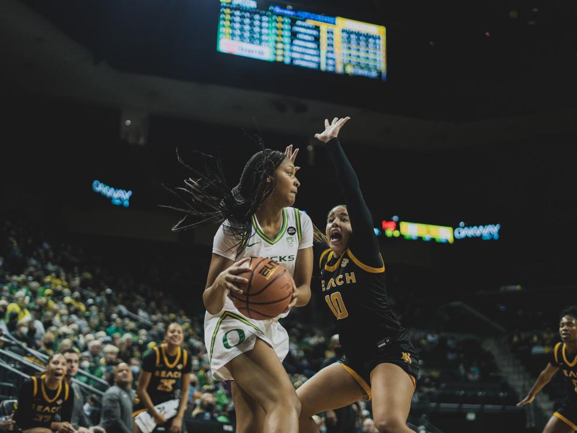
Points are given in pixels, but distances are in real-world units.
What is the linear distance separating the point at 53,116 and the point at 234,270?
703 inches

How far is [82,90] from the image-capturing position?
18825 mm

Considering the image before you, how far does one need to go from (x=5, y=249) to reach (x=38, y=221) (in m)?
5.57

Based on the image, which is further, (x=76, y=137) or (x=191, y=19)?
(x=76, y=137)

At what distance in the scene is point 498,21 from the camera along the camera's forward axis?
65.4 feet

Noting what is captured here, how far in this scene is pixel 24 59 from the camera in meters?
16.8

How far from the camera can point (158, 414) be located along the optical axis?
6.97 m

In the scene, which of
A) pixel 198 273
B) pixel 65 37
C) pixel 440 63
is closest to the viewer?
pixel 65 37

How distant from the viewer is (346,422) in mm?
8278

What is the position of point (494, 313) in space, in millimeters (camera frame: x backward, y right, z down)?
(-22886, 7169, 3369)

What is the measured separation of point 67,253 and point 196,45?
6.86 meters

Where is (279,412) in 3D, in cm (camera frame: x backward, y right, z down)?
(-334, -5, 100)

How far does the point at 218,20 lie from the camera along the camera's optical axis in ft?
51.9

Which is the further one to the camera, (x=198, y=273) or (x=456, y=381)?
(x=198, y=273)

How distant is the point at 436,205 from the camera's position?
23.9 m

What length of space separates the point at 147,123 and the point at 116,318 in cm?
825

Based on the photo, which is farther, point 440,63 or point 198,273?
point 198,273

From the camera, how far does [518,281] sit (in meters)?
23.7

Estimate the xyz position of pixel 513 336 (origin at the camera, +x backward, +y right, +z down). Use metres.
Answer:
(-20.15, 6.89, 3.67)

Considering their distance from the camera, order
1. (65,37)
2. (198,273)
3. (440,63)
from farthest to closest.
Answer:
1. (198,273)
2. (440,63)
3. (65,37)

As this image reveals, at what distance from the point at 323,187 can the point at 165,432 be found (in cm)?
1708

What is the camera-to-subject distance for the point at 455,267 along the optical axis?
83.2 ft

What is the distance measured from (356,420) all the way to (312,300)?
49.9 feet
